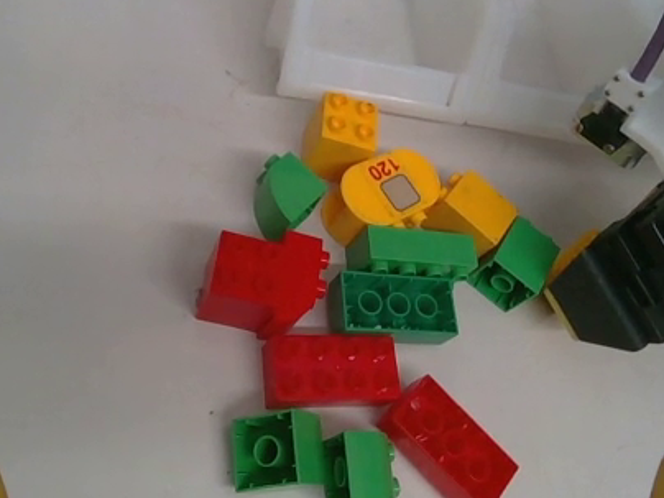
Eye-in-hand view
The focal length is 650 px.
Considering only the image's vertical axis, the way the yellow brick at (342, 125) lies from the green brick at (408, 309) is up.
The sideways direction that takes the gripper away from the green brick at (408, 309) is left.
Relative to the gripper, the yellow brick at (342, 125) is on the right.
